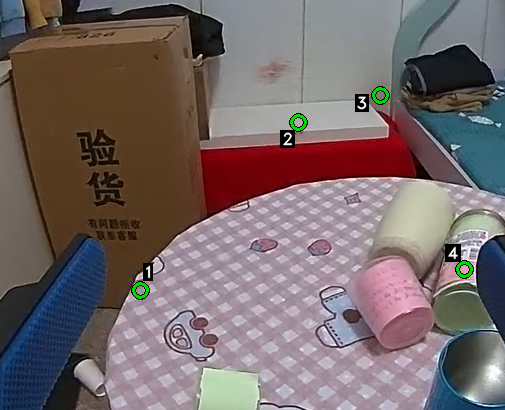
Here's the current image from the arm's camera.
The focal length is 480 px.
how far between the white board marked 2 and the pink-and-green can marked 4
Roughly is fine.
1327 mm.
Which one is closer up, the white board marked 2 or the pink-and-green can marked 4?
The pink-and-green can.
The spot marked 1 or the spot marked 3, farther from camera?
The spot marked 3.
